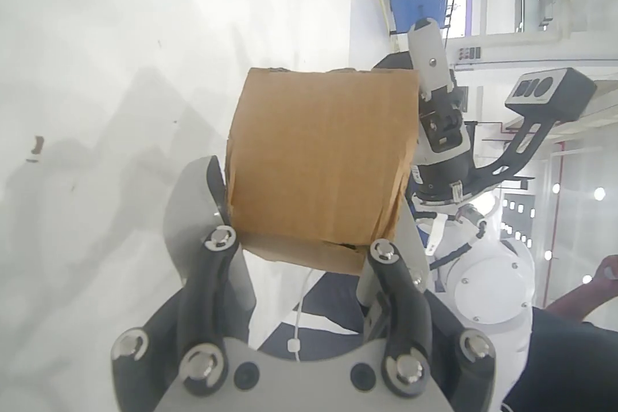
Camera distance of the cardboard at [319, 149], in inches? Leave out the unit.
4.5

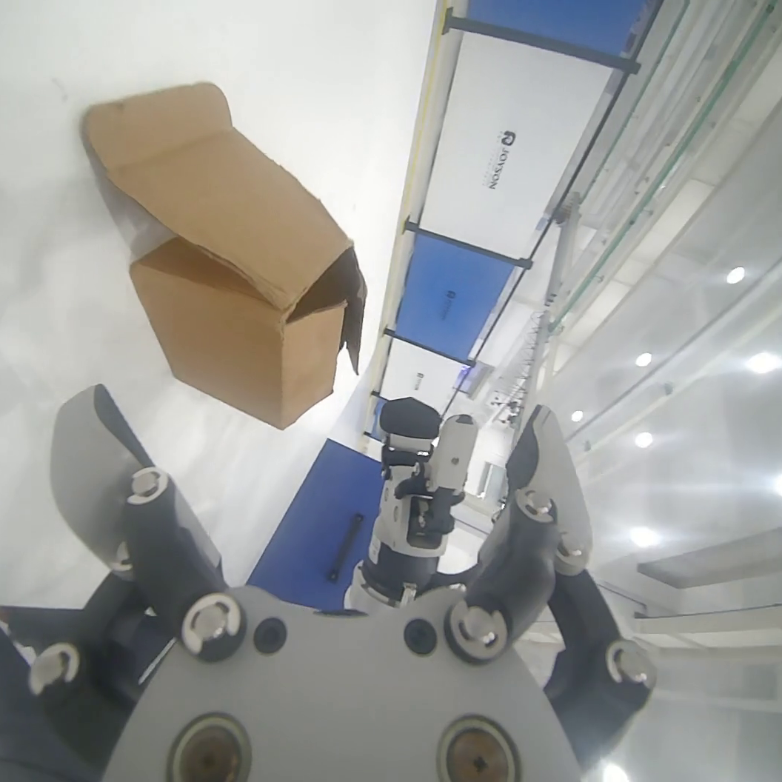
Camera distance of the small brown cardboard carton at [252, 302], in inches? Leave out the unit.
5.9

